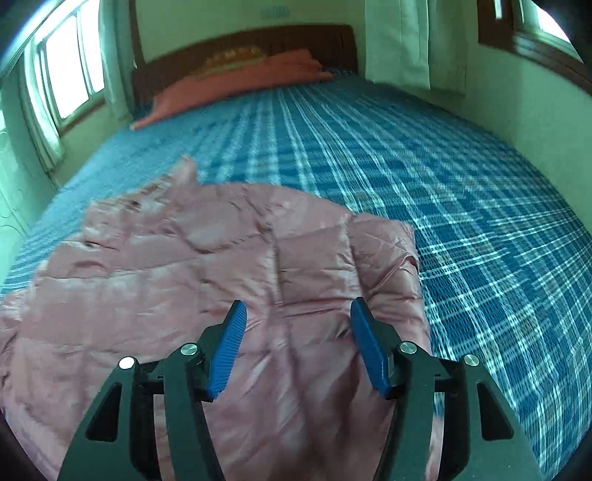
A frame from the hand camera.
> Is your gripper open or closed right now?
My gripper is open.
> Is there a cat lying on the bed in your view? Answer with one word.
No
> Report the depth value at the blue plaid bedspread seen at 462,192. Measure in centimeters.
Somewhere near 21.4 centimetres.
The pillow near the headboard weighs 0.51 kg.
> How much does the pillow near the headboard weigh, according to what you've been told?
0.51 kg
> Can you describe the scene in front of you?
I see a bed with a blue and white plaid cover and a dark wooden headboard, with an orange-pink pillow at its far end. A shiny, quilted pink fabric item lies across the near part of the bed, behind my gripper fingers. There are windows and pale curtains on both sides of the room.
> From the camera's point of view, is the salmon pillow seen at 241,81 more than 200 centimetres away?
No.
